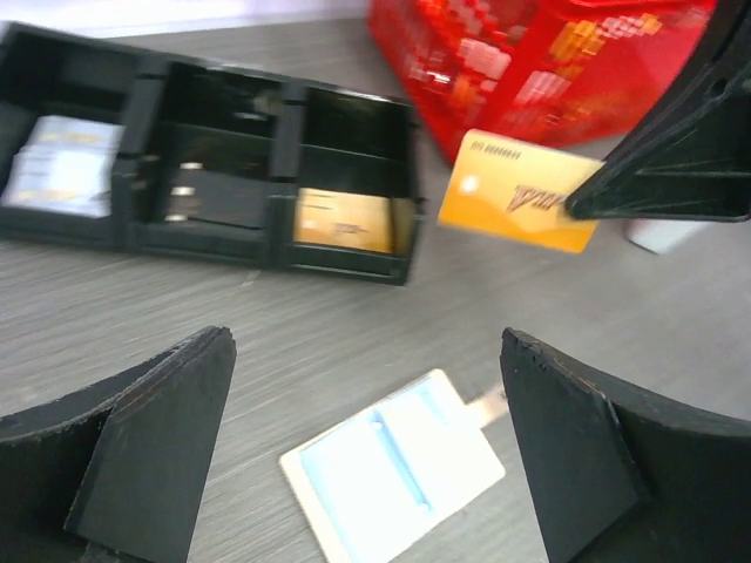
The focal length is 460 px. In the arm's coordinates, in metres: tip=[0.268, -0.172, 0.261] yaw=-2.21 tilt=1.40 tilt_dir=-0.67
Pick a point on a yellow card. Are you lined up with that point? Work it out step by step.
Yellow card: pixel (509, 187)
Going straight down, the gripper lands at: (299, 458)
Offset right in the image ≈ 0.082 m
Offset up in the image ≈ 0.104 m
Image right, in the arm's axes = (cos(yaw), sin(yaw)) = (cos(-2.21), sin(-2.21)) = (-0.597, -0.803)
Image up, in the arm's axes = (-sin(yaw), cos(yaw)) = (0.803, -0.597)
Move = offset right · image right + offset up · image up = 0.082 · (-0.597, -0.803) + 0.104 · (0.803, -0.597) = (0.035, -0.128) m
Target = tip + move = (0.268, -0.172) + (0.035, -0.128) = (0.303, -0.300) m
Distance to move = √(0.035² + (-0.128)²) = 0.133 m
Lined up (within 0.02 m)? 0.133 ≥ 0.02, so no
